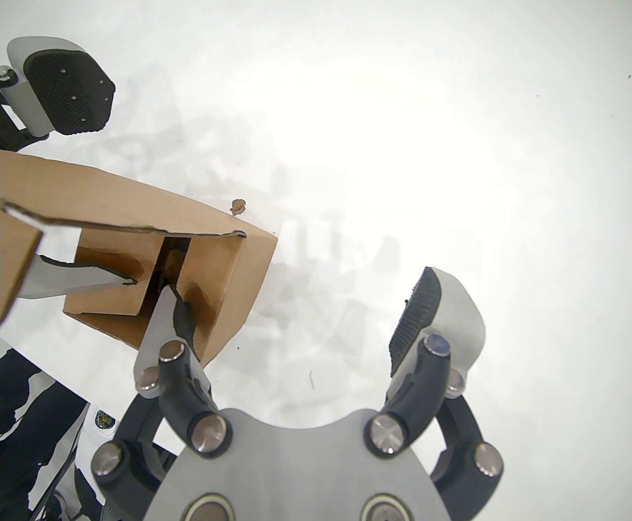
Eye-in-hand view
distance from the surface at (447, 342) to the surface at (102, 157)?
1) 3.2in
2) 5.9in
3) 11.0in
3)
More than 10in between the camera and the surface at (348, 269)?
1) Yes
2) No
2)
I want to know how far the surface at (348, 269) is from the surface at (243, 303).
1) 5.3in
2) 3.4in
3) 2.2in
4) 8.4in
2)
Need depth of the surface at (214, 147) from the camera.
1) 14.0in
2) 26.2in
3) 7.5in
3)
Which is at less depth: the surface at (447, 342) or the surface at (242, 321)?
1) the surface at (447, 342)
2) the surface at (242, 321)
1)
